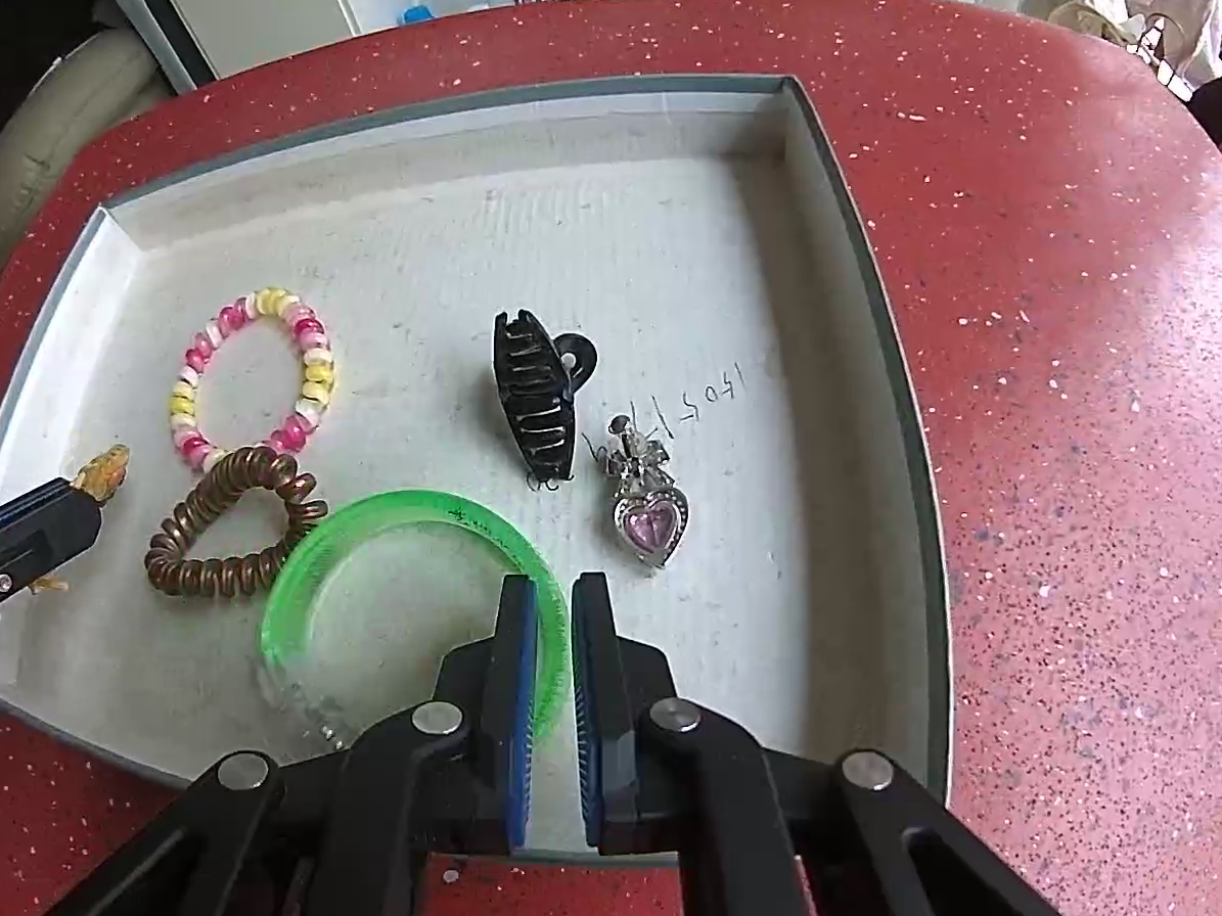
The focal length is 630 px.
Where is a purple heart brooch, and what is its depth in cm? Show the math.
Pixel: (652, 512)
Endpoints: (616, 495), (676, 485)
Apparent span = √((676 - 616)² + (495 - 485)²) = 61 px
Physical span ≈ 1.4 cm
Depth = focal length × physical span / apparent span = 630 × 1.4 / 61 = 14.5 cm
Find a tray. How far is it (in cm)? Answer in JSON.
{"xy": [680, 221], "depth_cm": 18.8}
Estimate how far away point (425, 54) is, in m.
0.28
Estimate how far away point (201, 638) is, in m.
0.15
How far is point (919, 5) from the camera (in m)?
0.24
